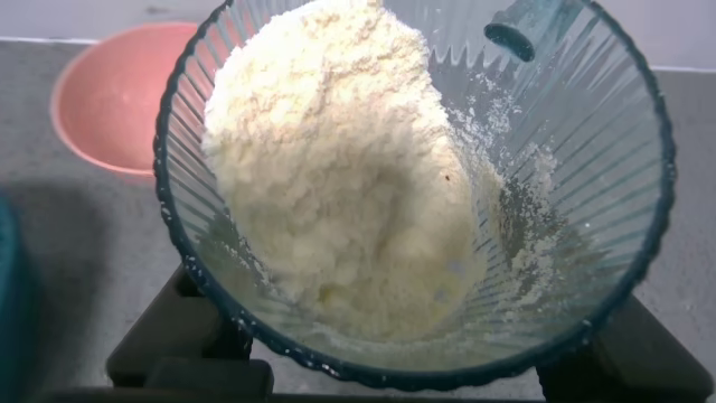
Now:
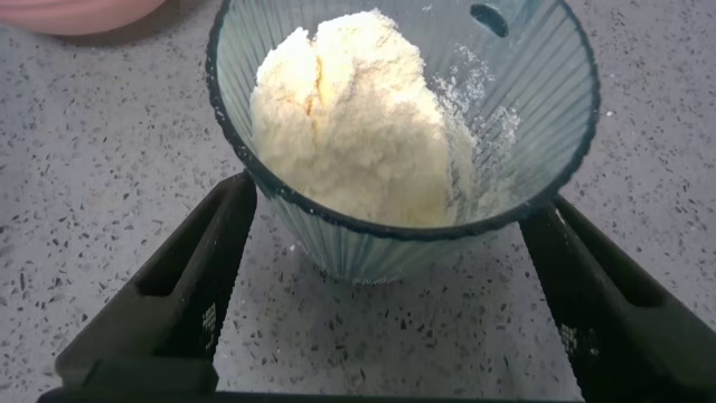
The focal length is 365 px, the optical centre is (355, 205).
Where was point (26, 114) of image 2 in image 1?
[142, 240]
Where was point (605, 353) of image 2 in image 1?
on the gripper
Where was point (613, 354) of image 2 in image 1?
on the gripper
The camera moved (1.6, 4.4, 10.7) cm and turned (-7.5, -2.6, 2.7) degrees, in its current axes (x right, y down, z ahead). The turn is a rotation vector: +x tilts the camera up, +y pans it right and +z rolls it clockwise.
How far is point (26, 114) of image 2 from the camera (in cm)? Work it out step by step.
Match in image 1: (142, 240)
Lens distortion: small
With the camera's turn undone = (142, 240) rotated by (7.5, 2.6, -2.7) degrees = (165, 201)
Shift in x = 165 − 26 = 139 px
Pixels from centre = 165 − 355 = -190 px
Depth = (focal length × move right − pixels from centre × move ahead) / shift = (365 × 1.6 − (-190) × 10.7) / 139 = (584 − (-2033)) / 139 = 2617 / 139 = 18.8 cm
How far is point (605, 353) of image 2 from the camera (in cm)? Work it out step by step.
Match in image 1: it moves with the camera, so can't triangulate
Depth by eye ≈ 7.7 cm
